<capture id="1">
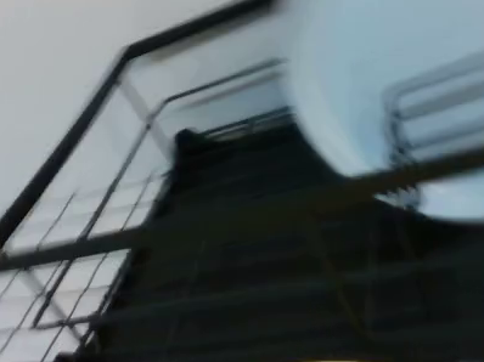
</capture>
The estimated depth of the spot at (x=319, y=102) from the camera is 45.9cm.
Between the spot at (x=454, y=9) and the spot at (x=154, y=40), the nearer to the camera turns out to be the spot at (x=454, y=9).
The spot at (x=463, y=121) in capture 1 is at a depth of 44.8cm.
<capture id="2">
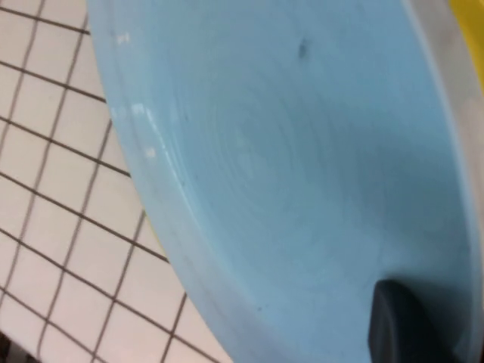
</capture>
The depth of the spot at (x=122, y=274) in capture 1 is 56.5cm.
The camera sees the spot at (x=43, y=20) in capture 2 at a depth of 34.7cm.
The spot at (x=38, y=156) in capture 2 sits 35.1cm from the camera.
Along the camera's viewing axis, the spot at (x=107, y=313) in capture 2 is 33.0cm out.
